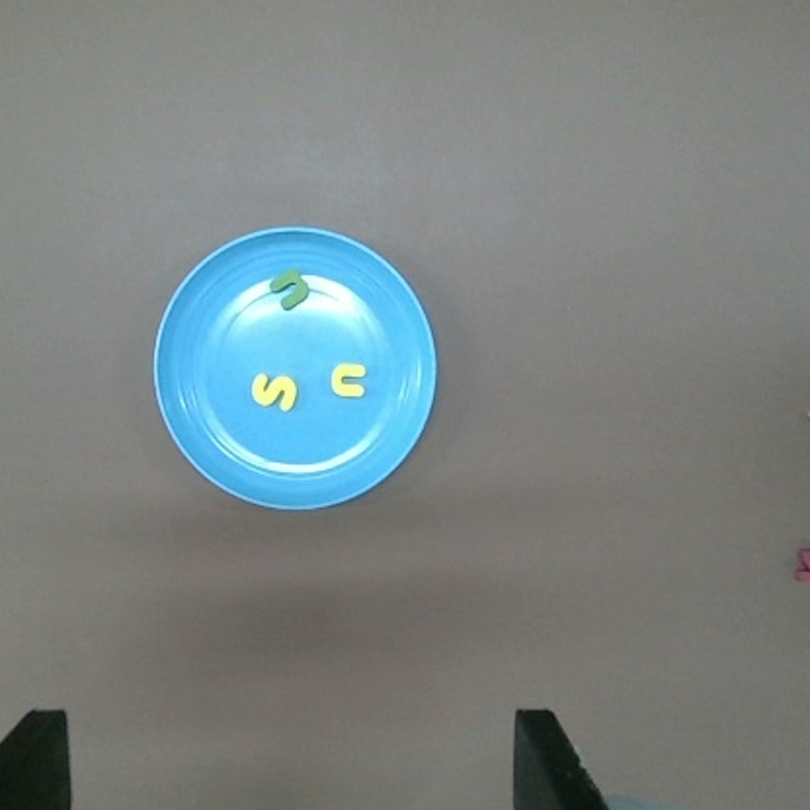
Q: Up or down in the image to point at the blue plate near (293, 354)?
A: up
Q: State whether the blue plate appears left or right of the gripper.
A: left
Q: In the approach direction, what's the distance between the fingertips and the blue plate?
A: 15.4 in
